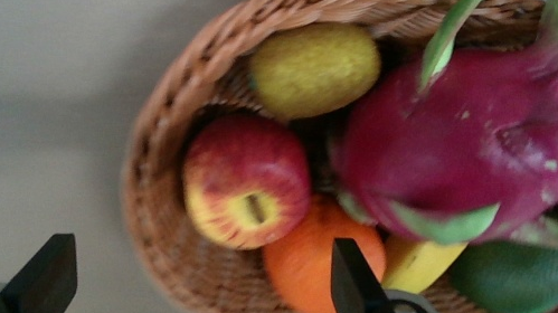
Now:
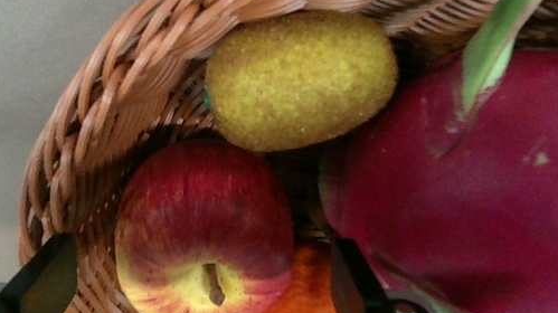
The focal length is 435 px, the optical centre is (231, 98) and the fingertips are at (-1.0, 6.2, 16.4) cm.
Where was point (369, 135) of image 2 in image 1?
[362, 107]
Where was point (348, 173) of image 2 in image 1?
[348, 133]
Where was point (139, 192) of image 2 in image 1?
[205, 147]
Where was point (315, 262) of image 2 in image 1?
[325, 202]
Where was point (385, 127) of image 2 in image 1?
[372, 101]
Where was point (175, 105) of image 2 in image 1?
[220, 90]
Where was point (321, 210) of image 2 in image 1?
[329, 161]
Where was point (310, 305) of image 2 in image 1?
[321, 230]
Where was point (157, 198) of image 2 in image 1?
[219, 150]
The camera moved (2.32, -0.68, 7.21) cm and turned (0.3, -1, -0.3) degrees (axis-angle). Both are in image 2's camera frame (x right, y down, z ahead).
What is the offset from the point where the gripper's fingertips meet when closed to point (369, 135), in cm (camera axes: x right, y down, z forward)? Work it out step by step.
Same point in image 1: (362, 107)
Lens distortion: small
With the camera's turn undone = (362, 107) rotated by (-0.3, 1, 0.3) degrees = (370, 110)
Disparity in y = 110 − 135 = -25 px
Pixels from centre = 110 − 98 = 12 px
Depth = (focal length × move down − pixels from centre × move ahead) ÷ disparity = (435 × (-0.68) − 12 × 7.21) ÷ (-25) = (-295.8 − 86.52) ÷ (-25) = -382.32 ÷ (-25) = 15.3 cm
Right of the camera = (x − centre x) × depth ÷ focal length = (369 − 231) × 15.3 ÷ 435 = 4.9 cm
Down from the camera = (y − centre y) × depth ÷ focal length = (135 − 98) × 15.3 ÷ 435 = 1.3 cm
From the fingertips = (right, down, depth) − fingertips = (4.9, 1.3, 15.3) − (-1.0, 6.2, 16.4) = (5.9, -4.9, -1.1) cm
Between the fingers? no
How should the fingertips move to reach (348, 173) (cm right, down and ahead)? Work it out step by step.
Same point in image 1: (348, 133)
Lens distortion: small
With the camera's turn undone = (348, 133) rotated by (-0.3, 1, 0.3) degrees = (356, 136)
Disparity in y = 136 − 173 = -37 px
Pixels from centre = 136 − 98 = 38 px
Depth = (focal length × move down − pixels from centre × move ahead) ÷ disparity = (435 × (-0.68) − 38 × 7.21) ÷ (-37) = (-295.8 − 273.98) ÷ (-37) = -569.78 ÷ (-37) = 15.4 cm
Right of the camera = (x − centre x) × depth ÷ focal length = (348 − 231) × 15.4 ÷ 435 = 4.1 cm
Down from the camera = (y − centre y) × depth ÷ focal length = (173 − 98) × 15.4 ÷ 435 = 2.7 cm
From the fingertips = (right, down, depth) − fingertips = (4.1, 2.7, 15.4) − (-1.0, 6.2, 16.4) = (5.1, -3.5, -1.0) cm
Between the fingers? no
